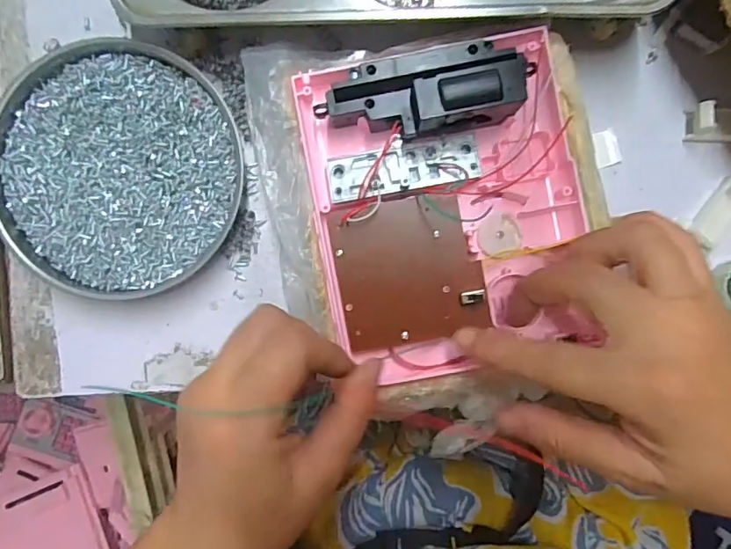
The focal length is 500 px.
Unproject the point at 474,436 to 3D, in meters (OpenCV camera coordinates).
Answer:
(0.058, 0.087, 0.270)

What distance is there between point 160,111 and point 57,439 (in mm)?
759

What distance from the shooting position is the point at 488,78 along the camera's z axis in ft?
0.746

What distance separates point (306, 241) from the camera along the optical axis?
257mm

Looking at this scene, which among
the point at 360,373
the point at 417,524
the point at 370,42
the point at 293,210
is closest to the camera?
the point at 360,373

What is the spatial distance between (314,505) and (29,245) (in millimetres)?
211

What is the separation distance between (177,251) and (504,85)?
191 millimetres

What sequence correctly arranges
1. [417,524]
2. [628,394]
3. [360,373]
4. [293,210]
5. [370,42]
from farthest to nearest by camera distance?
[417,524] > [370,42] > [293,210] > [360,373] > [628,394]

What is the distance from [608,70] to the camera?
0.296m

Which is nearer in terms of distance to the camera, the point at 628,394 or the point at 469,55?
the point at 628,394

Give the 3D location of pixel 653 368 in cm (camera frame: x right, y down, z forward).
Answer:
(10.9, 3.5, 19.1)

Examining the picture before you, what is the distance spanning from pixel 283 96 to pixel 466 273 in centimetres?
13.0

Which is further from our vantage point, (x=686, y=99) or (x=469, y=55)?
(x=686, y=99)

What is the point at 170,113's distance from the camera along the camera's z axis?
0.281 metres

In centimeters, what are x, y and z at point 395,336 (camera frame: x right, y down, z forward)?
(1.6, 3.2, 26.1)

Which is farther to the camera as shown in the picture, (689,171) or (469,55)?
(689,171)

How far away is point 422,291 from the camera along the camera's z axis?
0.259 meters

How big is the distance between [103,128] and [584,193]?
262 mm

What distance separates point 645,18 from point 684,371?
0.699ft

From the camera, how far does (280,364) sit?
0.206 meters

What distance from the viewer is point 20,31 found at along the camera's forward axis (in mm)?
292

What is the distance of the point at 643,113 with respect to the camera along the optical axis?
0.296m

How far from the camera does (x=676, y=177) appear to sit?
0.965 feet
